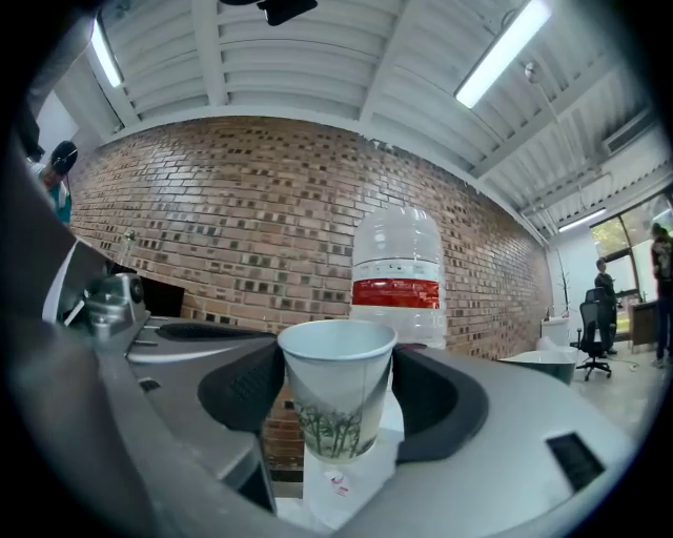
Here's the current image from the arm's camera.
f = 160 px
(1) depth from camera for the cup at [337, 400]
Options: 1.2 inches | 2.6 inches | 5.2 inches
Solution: 2.6 inches
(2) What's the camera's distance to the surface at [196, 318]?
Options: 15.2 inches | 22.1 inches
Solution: 22.1 inches
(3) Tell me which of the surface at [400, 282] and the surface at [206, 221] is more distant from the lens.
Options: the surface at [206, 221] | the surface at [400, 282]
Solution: the surface at [206, 221]
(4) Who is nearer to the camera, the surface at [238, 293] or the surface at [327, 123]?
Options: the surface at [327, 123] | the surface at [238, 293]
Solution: the surface at [238, 293]
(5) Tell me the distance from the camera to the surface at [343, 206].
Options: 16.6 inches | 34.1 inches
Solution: 34.1 inches
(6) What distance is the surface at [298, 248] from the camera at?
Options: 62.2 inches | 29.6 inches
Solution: 29.6 inches
